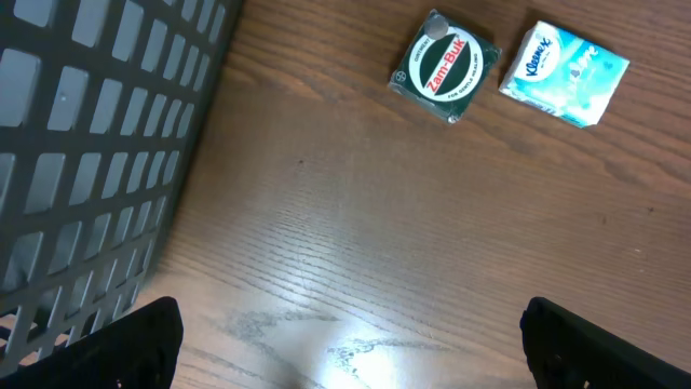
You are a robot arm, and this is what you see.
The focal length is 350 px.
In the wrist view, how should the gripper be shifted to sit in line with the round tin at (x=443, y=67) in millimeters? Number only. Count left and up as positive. [-72, 43]
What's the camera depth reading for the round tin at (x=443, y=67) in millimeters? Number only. 264
